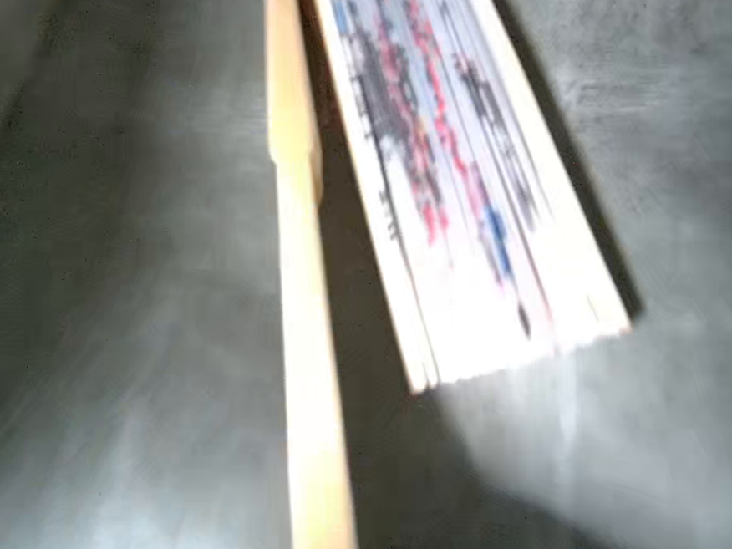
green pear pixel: can't see any green pear
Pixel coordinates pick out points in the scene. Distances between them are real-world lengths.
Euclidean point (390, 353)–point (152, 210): 67 mm
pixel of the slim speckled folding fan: (454, 149)
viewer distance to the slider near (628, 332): no slider visible
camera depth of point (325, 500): 92 mm
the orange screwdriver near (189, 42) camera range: not in view
